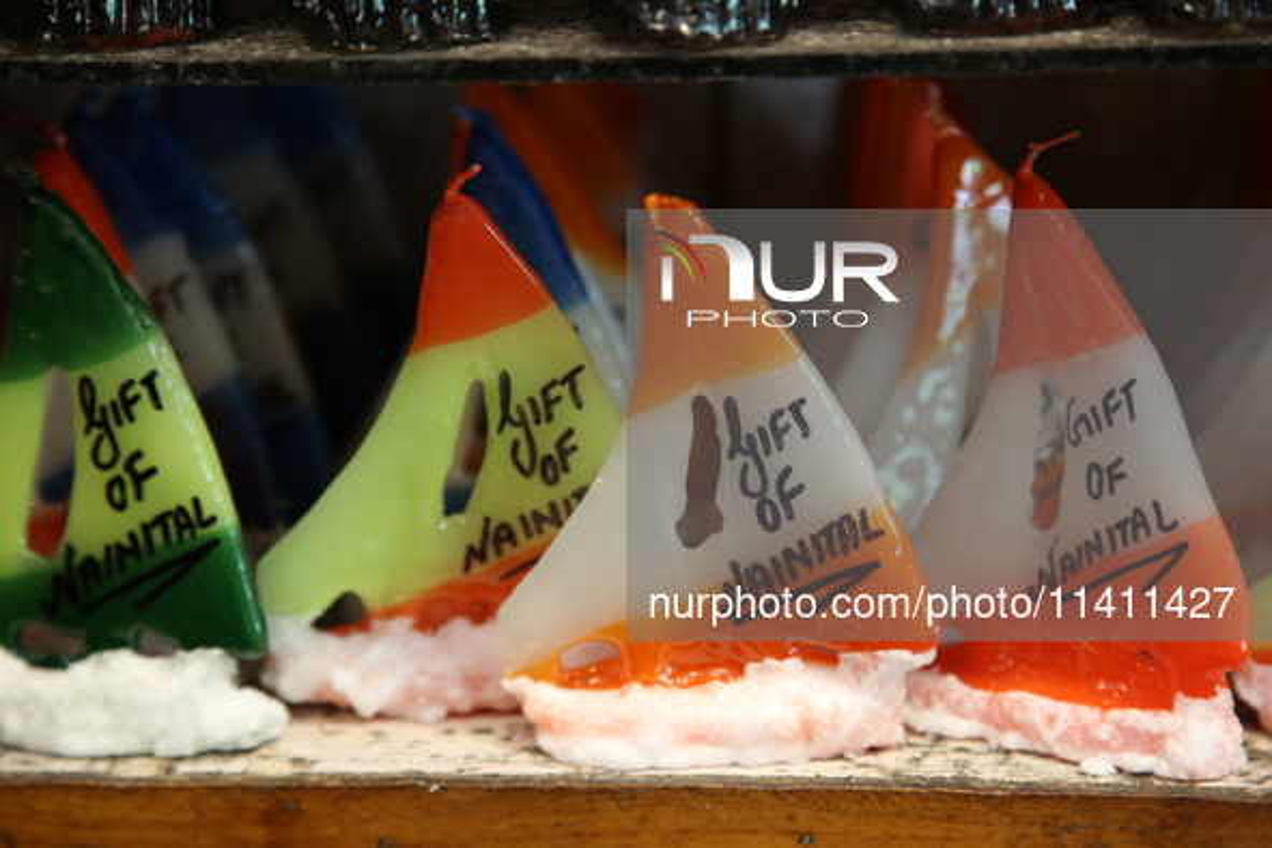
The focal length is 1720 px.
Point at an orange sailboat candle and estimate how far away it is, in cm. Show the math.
Position in the image: (1083, 547)
Edges: (1036, 147), (1105, 767)
Size in the image = sqrt((1105 - 1036)^2 + (767 - 147)^2) = 624 px
Physical size: about 12.0 cm
Distance = focal length * physical size / size in the image = 1720 * 12.0 / 624 = 33.1 cm
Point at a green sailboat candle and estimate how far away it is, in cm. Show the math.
Position in the image: (416, 511)
Edges: (356, 709), (528, 270)
Size in the image = sqrt((528 - 356)^2 + (709 - 270)^2) = 471 px
Physical size: about 9.5 cm
Distance = focal length * physical size / size in the image = 1720 * 9.5 / 471 = 34.7 cm
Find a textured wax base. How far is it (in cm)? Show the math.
Position in the image: (728, 715)
Edges: (539, 732), (900, 702)
Size in the image = sqrt((900 - 539)^2 + (732 - 702)^2) = 362 px
Physical size: about 7.0 cm
Distance = focal length * physical size / size in the image = 1720 * 7.0 / 362 = 33.3 cm
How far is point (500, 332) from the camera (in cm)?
33.5
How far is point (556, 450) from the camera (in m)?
0.34
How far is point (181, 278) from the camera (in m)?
0.38
